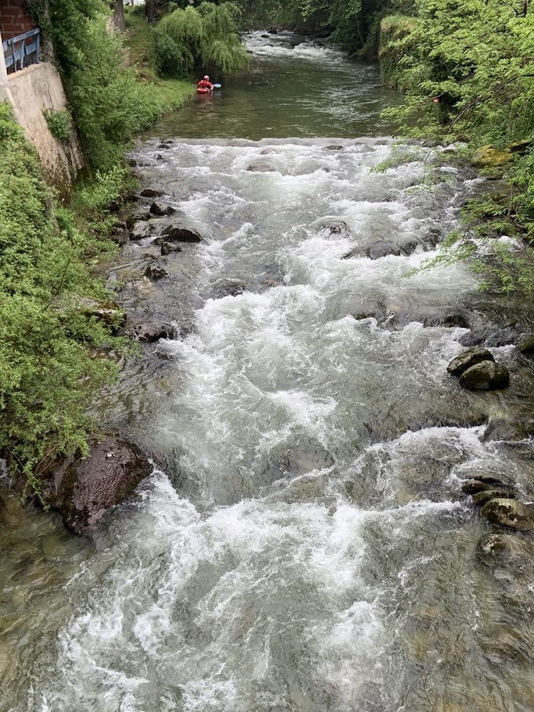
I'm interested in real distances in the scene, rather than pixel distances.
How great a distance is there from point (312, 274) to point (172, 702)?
33.2 ft

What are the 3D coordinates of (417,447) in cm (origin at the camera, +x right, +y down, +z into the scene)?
(215, 131, 1010)

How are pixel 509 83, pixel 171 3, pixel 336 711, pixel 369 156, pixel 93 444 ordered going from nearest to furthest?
pixel 336 711
pixel 93 444
pixel 509 83
pixel 369 156
pixel 171 3

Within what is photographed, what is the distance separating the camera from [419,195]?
19.5m

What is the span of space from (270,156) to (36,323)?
15673 millimetres

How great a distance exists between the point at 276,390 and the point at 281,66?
31.4m

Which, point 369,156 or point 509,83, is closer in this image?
point 509,83

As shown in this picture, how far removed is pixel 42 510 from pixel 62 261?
3819 millimetres

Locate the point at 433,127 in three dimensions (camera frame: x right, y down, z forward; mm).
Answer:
(3392, -4651, 14176)

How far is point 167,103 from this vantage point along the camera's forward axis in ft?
94.3

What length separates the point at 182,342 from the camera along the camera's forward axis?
12985mm

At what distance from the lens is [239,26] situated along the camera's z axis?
116ft

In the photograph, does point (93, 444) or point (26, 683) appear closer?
point (26, 683)

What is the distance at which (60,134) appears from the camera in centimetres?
1763

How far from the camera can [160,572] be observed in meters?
8.29

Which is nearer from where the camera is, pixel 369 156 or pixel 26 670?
pixel 26 670

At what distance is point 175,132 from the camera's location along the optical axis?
26.3 metres

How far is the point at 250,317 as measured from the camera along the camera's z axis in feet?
45.6

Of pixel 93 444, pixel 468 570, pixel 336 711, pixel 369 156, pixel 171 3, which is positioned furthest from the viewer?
pixel 171 3

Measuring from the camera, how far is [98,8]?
19271mm

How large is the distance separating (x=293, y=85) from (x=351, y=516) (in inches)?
1133

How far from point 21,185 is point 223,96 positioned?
71.4 feet

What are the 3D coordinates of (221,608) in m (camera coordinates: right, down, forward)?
(-0.49, 2.75, 7.86)
